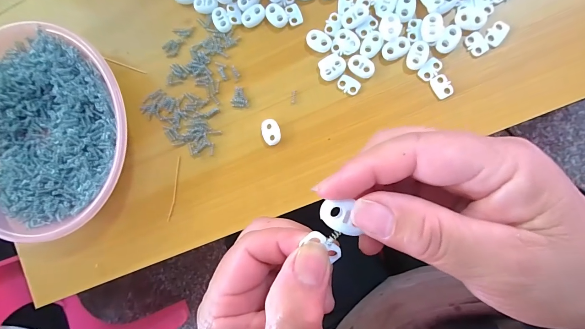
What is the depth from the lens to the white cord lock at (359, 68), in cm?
24.3
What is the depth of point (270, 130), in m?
0.255
